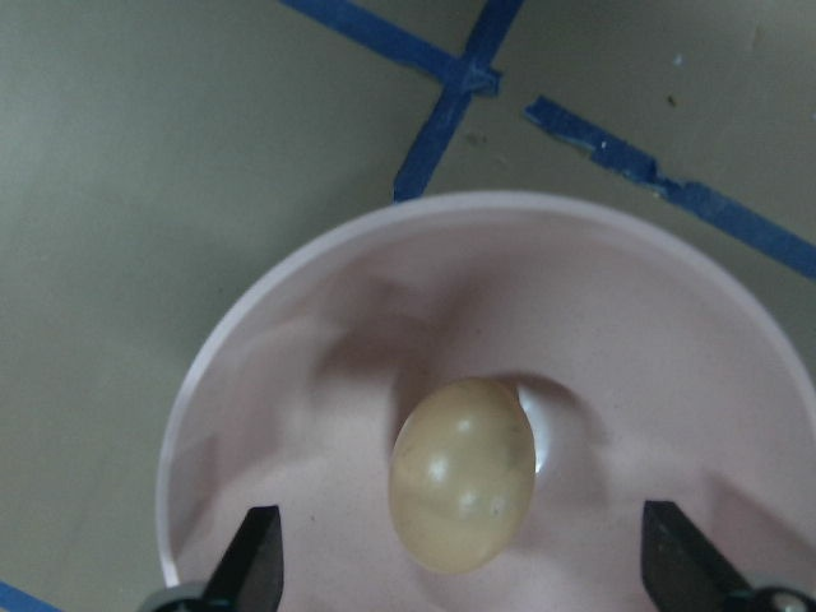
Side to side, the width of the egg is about 0.04 m.
